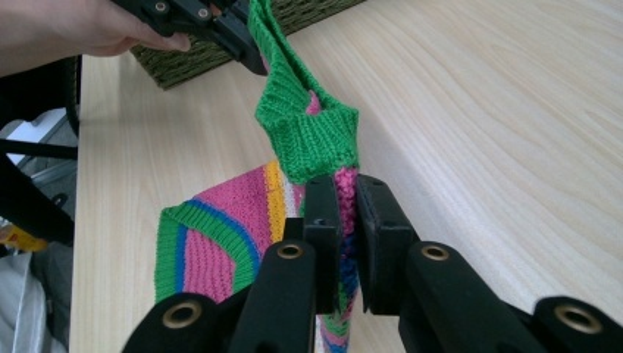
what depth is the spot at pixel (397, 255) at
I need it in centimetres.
approximately 7.4 centimetres
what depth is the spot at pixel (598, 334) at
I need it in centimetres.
approximately 4.9 centimetres
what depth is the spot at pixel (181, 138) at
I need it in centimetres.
approximately 32.3 centimetres
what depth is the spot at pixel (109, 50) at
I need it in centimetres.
approximately 24.4 centimetres
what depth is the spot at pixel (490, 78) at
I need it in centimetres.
approximately 27.4 centimetres
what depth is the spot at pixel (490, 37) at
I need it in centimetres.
approximately 30.0 centimetres
